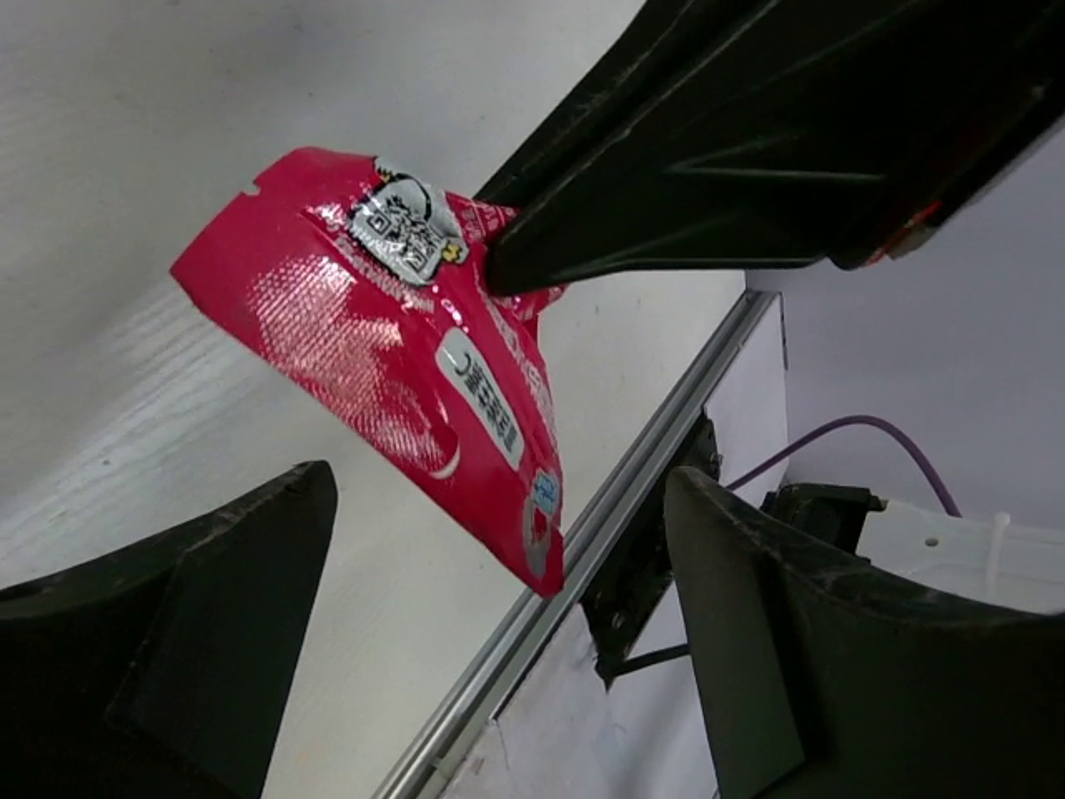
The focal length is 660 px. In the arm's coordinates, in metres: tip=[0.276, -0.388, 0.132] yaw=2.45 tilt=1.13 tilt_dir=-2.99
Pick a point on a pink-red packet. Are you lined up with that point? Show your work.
Pink-red packet: at (341, 267)
Where the gripper would land if lowered straight down: (229, 429)
Gap right in the image ≈ -0.053 m (as if seen from straight overhead; perspective puts the point's pixel right of the landing spot)
Gap up in the image ≈ 0.044 m
Image right, in the arm's axes = (cos(yaw), sin(yaw)) = (cos(2.45), sin(2.45)) = (-0.770, 0.638)
Image up, in the arm's axes = (-sin(yaw), cos(yaw)) = (-0.638, -0.770)
Move = gap right × image right + gap up × image up = -0.053 × (-0.770, 0.638) + 0.044 × (-0.638, -0.770) = (0.013, -0.068) m
Target = tip + move = (0.276, -0.388) + (0.013, -0.068) = (0.289, -0.456) m
Distance to move = √(0.013² + (-0.068)²) = 0.069 m
Lined up (within 0.02 m)? 0.069 ≥ 0.02, so no
